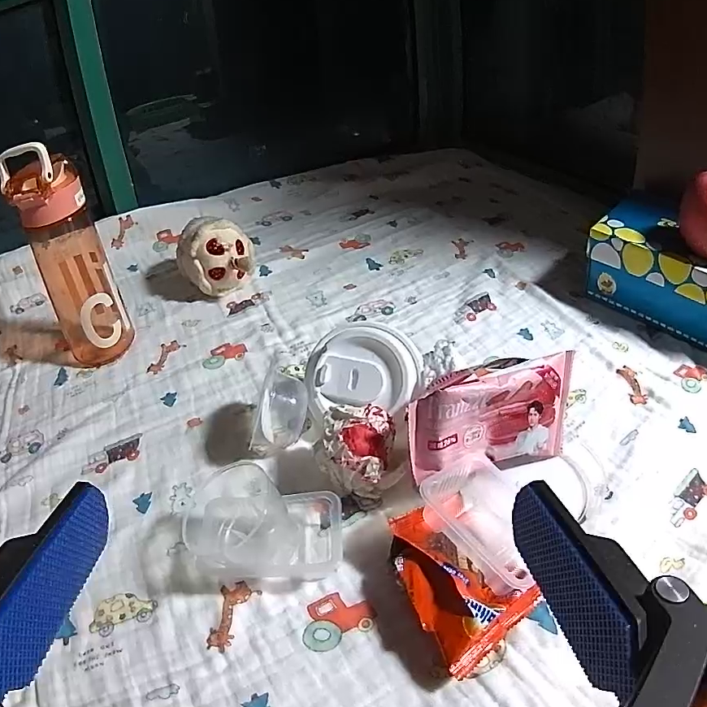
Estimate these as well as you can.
Q1. If you edit the photo so the pink snack packet at [494, 415] and the white cup lid trade places, would the pink snack packet at [494, 415] then be on the left or right of the white cup lid?
A1. left

Q2. Viewing this image upside down (turned, not mirrored), which side of the pink snack packet at [494, 415] is the crumpled foil ball on, right or left?
A2. right

Q3. If the rule is 'grab the white cup lid unless it is farther from the camera than the orange snack wrapper', should the white cup lid be grabbed?
A3. no

Q4. Moving the orange snack wrapper and the white cup lid only sideways so that one eclipses the other as seen from the camera, which does the eclipsing, the white cup lid or the orange snack wrapper?
A4. the orange snack wrapper

